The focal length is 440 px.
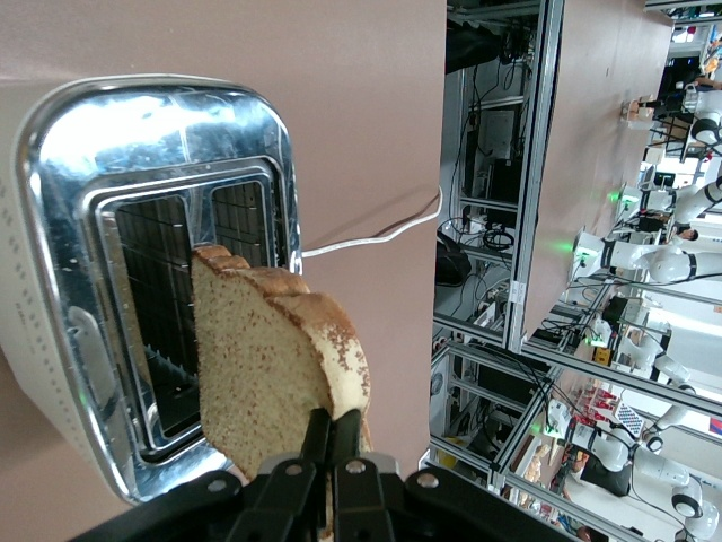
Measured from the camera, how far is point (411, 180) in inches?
28.48

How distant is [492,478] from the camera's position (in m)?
1.789

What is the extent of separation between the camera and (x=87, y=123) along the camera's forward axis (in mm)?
184

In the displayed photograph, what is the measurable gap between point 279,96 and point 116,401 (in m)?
0.367

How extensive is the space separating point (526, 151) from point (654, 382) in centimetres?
79.7

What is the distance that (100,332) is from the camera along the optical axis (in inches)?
8.21

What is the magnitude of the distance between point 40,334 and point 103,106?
117 millimetres

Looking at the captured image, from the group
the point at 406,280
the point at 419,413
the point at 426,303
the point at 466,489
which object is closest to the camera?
the point at 466,489

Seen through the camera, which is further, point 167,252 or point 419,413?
point 419,413

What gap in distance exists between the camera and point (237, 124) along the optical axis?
24.0 centimetres

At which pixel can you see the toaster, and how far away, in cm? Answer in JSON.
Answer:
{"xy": [159, 125], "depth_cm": 20.7}

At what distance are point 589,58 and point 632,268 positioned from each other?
860mm

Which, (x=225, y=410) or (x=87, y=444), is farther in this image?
(x=87, y=444)

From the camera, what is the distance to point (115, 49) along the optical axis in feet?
1.124

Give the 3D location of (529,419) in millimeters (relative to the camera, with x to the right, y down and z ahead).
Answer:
(789, 697, 2066)

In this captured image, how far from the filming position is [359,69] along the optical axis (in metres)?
0.567

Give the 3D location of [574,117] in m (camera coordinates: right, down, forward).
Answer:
(0.684, -0.501, 1.404)

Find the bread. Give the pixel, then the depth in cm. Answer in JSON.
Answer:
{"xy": [272, 361], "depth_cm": 16.4}

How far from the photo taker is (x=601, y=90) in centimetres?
159.6
